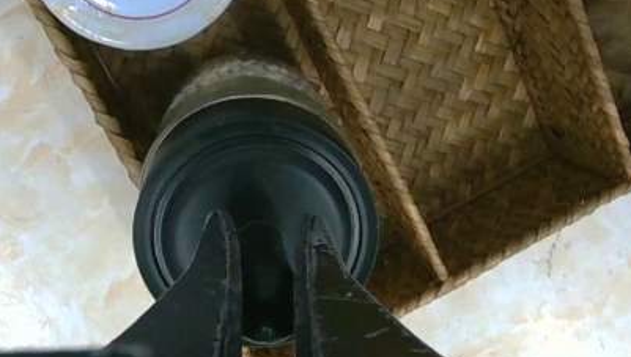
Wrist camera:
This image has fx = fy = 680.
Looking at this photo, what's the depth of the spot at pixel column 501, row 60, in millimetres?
About 309 mm from the camera.

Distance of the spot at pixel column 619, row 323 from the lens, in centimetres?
36.5 cm from the camera.

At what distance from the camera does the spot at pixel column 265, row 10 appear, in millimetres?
The camera is 280 mm from the spot at pixel column 265, row 10.

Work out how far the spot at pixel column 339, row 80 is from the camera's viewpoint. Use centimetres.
Looks like 25.1 cm.

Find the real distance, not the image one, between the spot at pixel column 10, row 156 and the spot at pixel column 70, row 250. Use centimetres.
Roughly 4.8 cm in a straight line.

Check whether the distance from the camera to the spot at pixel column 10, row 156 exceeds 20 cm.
yep

